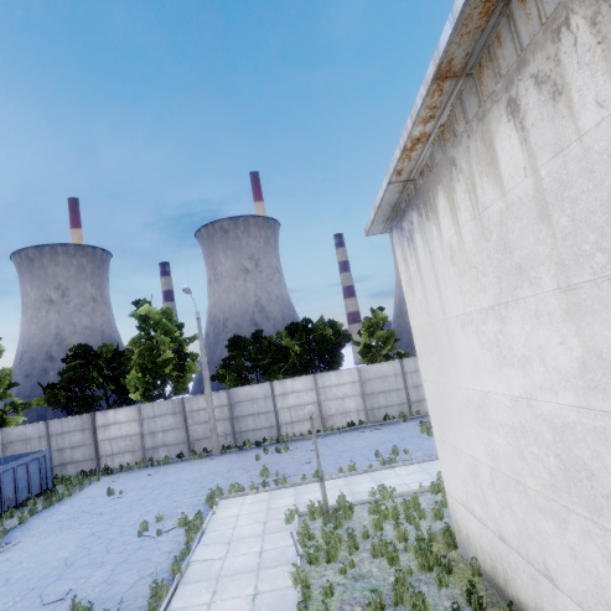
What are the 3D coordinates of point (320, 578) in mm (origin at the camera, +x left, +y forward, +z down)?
(-328, 9201, 6260)

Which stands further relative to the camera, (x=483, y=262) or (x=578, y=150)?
(x=483, y=262)

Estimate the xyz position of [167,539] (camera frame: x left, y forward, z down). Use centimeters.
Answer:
(445, 1278, 754)

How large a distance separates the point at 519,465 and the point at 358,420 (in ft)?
66.8

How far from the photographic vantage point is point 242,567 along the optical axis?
10.3 m

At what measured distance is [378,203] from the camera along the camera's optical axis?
904cm

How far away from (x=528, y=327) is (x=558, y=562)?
327cm

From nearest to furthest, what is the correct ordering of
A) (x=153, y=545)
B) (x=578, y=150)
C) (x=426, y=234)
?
(x=578, y=150)
(x=426, y=234)
(x=153, y=545)

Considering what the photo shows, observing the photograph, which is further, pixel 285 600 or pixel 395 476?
pixel 395 476

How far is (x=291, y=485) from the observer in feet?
52.5

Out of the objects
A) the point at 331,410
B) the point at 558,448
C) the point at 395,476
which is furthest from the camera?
the point at 331,410

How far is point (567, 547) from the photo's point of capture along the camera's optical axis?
5.30m

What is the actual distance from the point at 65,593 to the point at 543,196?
45.4 feet

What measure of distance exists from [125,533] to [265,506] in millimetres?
4979

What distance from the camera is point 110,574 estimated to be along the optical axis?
36.2 ft

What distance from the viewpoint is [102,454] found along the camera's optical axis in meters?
25.1

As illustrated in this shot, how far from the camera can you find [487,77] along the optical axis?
5249mm

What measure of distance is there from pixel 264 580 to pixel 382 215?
918 cm

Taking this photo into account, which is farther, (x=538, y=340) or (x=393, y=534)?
(x=393, y=534)

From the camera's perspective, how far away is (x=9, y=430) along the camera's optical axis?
24894 mm

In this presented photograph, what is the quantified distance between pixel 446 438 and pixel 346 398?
17.5 m

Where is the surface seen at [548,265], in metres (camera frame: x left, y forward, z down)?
(-2.85, 4.72, -0.47)

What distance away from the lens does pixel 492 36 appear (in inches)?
197
